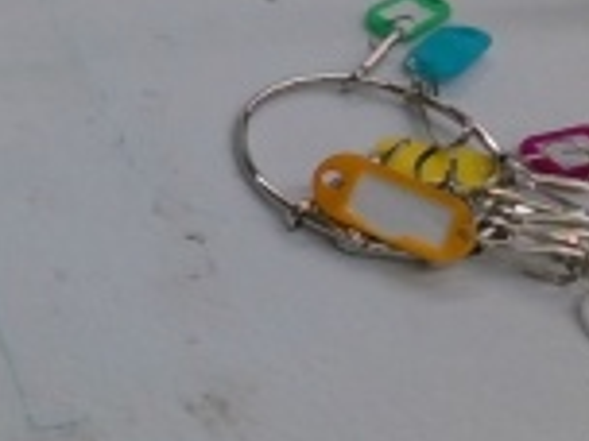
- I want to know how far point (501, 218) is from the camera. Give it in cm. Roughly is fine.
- 27 cm
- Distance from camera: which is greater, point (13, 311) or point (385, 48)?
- point (385, 48)
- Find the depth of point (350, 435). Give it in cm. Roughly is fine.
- 21 cm
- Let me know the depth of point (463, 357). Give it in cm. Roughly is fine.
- 23 cm
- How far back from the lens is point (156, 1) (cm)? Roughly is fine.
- 32 cm
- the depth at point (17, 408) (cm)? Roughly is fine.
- 18 cm
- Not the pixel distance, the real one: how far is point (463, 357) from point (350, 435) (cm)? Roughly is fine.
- 4 cm
